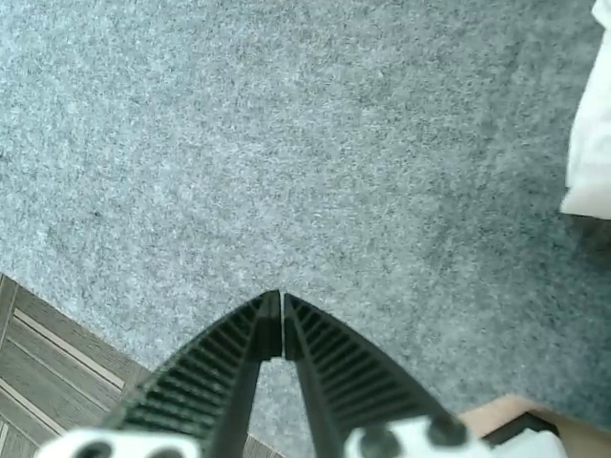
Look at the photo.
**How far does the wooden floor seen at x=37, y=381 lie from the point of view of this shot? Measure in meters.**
1.257

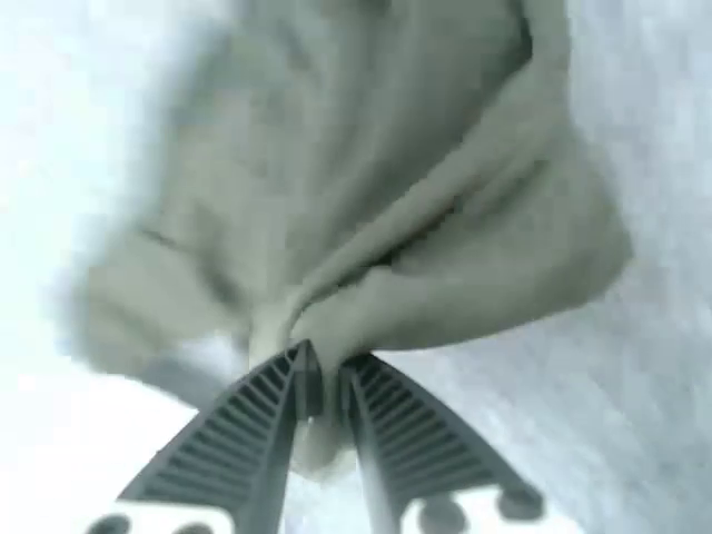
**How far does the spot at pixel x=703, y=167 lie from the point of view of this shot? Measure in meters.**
0.196

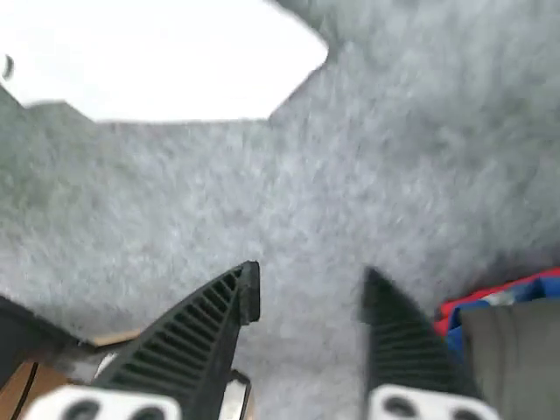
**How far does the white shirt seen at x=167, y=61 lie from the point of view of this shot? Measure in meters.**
0.167

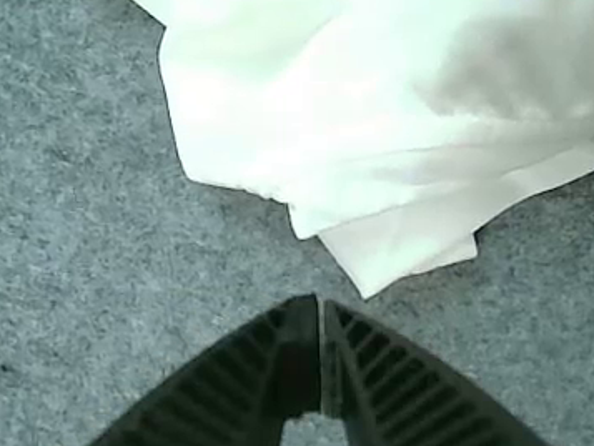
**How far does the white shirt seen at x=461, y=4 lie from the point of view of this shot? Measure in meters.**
0.170

